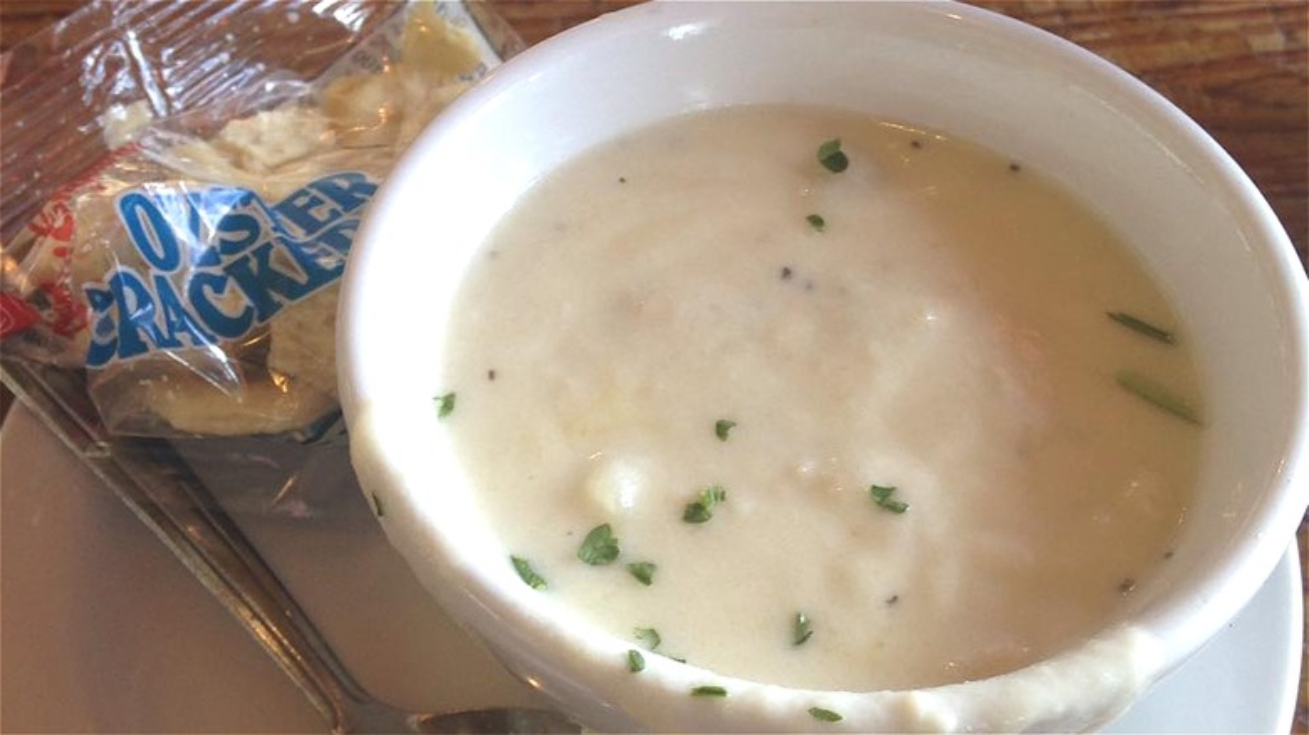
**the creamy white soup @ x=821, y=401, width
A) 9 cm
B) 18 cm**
A

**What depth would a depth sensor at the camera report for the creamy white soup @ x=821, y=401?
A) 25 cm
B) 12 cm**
A

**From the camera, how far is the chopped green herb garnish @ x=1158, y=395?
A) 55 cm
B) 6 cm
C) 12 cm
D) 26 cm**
D

